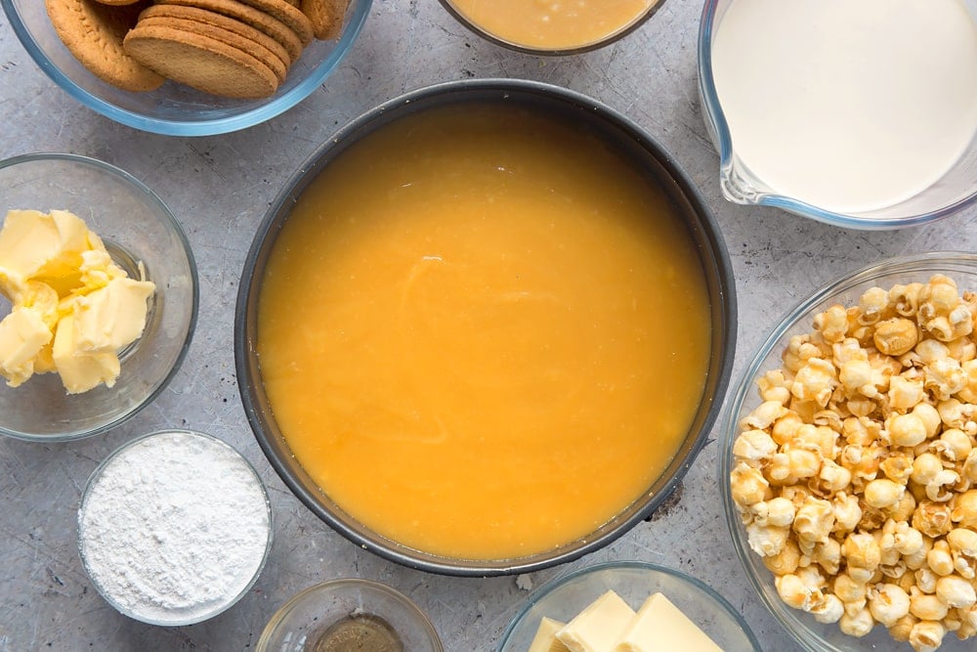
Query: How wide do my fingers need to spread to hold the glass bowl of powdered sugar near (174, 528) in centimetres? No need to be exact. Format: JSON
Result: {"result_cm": 9}
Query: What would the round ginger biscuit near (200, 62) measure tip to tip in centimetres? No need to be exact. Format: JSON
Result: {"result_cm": 7}
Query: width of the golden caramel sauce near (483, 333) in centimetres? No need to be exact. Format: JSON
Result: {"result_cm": 20}
